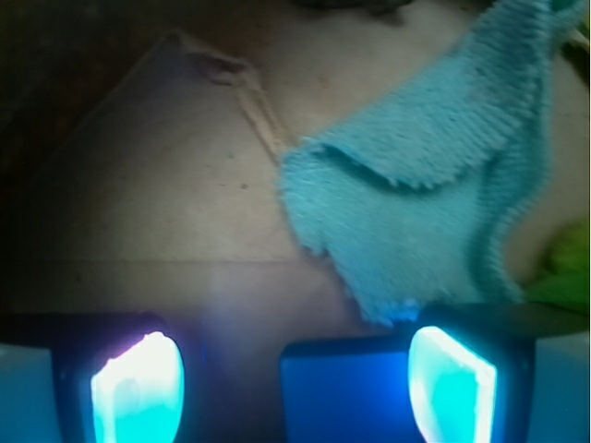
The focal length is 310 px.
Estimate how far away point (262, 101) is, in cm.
11.0
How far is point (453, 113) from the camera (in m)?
0.092
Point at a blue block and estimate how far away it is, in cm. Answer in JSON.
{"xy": [347, 392], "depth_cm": 8.5}
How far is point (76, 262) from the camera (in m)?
0.114
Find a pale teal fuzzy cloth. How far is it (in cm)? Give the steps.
Location: (426, 202)
Opposite edges: (331, 128), (546, 175)
Size in pixels = √((546 - 331)² + (175 - 128)²) = 220 px
Actual size ≈ 6.2 cm
Depth = focal length · actual size / size in pixels = 310 · 6.2 / 220 = 8.7 cm
